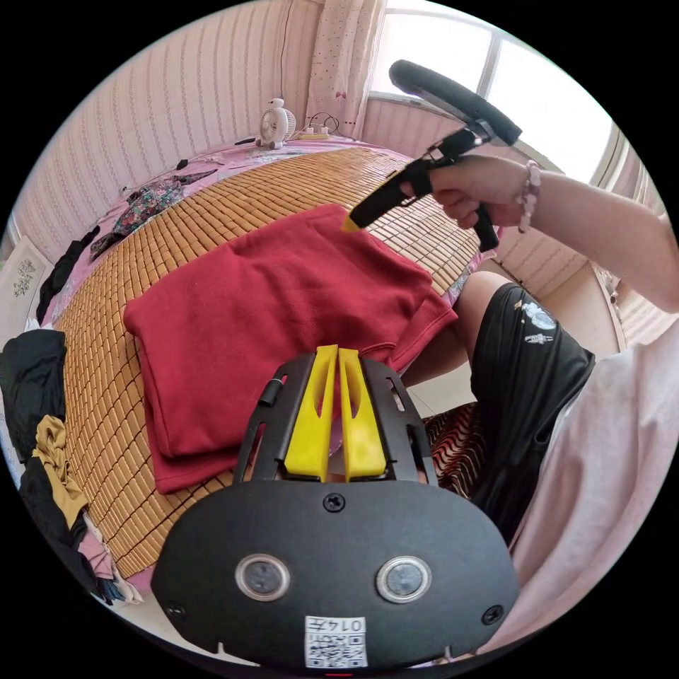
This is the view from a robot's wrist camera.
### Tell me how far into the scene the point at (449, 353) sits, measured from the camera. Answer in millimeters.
~469 mm.

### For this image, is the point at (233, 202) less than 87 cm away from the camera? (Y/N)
Y.

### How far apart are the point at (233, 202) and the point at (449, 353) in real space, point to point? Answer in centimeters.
~75 cm.

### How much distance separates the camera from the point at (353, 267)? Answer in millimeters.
~293 mm.

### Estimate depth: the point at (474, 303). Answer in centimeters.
~35 cm.

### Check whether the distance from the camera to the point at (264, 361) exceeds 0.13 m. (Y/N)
Y.

